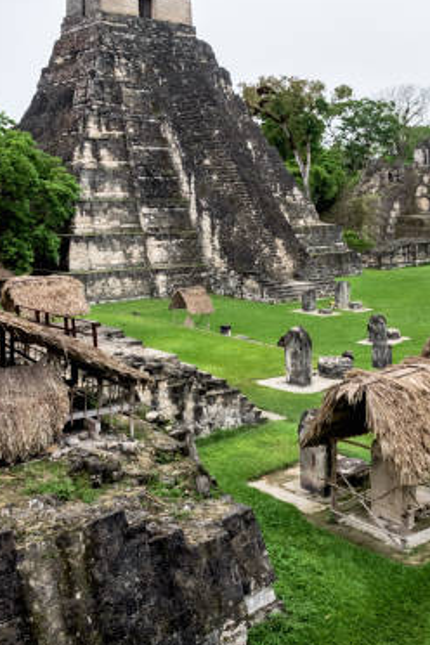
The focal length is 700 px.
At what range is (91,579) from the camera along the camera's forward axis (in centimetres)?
510

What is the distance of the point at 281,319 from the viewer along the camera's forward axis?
73.3ft

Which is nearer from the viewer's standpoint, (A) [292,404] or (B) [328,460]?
(B) [328,460]

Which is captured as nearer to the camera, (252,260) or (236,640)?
(236,640)

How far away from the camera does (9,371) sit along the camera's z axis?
7.43 m

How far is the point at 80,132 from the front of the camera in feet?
90.6

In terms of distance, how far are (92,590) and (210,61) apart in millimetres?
31566

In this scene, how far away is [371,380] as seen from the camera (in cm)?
774

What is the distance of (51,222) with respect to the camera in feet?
77.0

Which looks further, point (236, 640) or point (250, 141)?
point (250, 141)

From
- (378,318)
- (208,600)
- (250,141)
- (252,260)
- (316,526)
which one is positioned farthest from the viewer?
(250,141)

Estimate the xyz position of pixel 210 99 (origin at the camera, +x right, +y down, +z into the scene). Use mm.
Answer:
(-176, -9782, 31374)

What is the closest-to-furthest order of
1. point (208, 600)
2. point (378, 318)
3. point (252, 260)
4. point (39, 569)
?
point (39, 569)
point (208, 600)
point (378, 318)
point (252, 260)

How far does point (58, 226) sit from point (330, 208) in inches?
875

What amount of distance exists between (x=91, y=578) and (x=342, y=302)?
2050 cm

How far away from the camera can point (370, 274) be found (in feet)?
107

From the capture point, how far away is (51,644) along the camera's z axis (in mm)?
4838

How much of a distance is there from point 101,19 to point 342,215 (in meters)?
18.6

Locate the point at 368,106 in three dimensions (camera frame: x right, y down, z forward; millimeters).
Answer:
(10689, -14952, 49196)

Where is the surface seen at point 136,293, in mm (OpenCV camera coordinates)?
(-2993, -1066, 26654)

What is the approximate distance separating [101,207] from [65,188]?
2830mm

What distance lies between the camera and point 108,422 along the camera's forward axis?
8999 mm

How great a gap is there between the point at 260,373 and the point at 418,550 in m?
8.37
